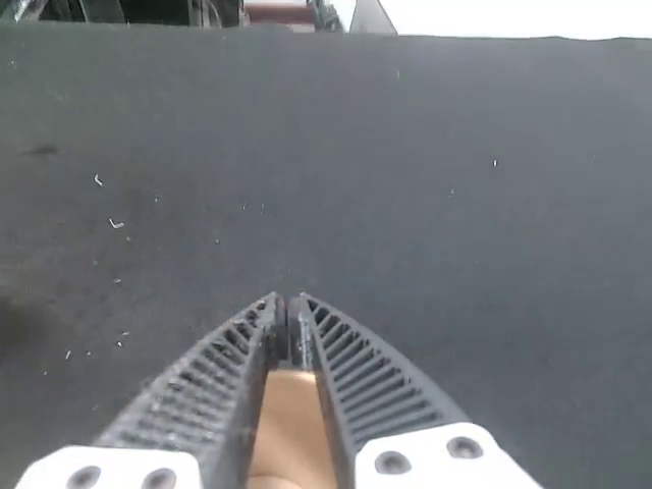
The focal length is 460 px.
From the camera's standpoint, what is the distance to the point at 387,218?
0.271 m

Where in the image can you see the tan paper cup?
(290, 418)

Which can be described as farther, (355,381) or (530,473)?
(530,473)

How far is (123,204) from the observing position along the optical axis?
252mm

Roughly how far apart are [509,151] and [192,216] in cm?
21.3

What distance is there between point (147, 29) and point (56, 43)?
6.1cm

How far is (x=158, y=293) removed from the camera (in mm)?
227

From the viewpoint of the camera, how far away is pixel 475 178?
0.975 ft

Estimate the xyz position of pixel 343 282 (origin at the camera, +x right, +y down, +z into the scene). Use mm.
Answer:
(12, 24, 244)

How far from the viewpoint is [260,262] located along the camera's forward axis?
244 millimetres

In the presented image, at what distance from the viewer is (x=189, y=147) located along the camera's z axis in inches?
11.02

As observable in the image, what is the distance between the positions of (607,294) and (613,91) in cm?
19.6

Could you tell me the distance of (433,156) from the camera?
11.93 inches

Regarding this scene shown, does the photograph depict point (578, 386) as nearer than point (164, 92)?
Yes

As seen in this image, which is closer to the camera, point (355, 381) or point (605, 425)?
point (355, 381)

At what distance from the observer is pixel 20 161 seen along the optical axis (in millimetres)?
258

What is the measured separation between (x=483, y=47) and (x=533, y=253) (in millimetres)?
195

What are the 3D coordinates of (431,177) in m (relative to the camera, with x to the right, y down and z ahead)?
(0.070, -0.038, 0.293)
